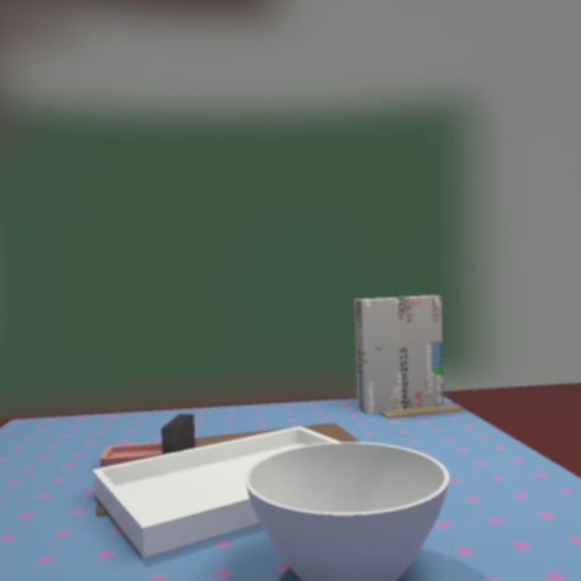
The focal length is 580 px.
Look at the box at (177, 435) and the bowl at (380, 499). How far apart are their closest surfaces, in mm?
215
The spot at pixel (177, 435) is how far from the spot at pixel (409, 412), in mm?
382
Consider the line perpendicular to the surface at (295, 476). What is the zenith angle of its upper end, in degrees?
68
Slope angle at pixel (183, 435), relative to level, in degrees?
90
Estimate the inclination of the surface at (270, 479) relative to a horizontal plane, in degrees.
70
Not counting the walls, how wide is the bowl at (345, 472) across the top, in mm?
145
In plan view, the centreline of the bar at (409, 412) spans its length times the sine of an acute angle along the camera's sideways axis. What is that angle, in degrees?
77
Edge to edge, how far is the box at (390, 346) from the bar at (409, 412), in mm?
10
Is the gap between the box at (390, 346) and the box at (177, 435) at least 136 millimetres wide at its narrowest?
Yes
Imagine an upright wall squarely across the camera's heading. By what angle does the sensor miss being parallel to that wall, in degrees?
2
